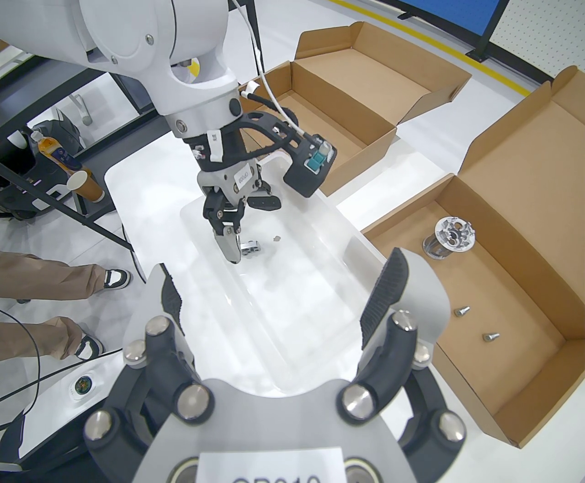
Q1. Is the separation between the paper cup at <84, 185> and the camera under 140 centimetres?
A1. yes

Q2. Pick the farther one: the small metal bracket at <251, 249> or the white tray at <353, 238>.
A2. the small metal bracket

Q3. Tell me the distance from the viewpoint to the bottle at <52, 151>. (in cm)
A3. roughly 68.1 centimetres

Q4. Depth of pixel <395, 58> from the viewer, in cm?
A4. roughly 49.7 centimetres

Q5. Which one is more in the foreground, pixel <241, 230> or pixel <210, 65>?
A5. pixel <210, 65>

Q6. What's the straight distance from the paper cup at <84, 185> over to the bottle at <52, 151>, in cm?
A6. roughly 15.6 centimetres

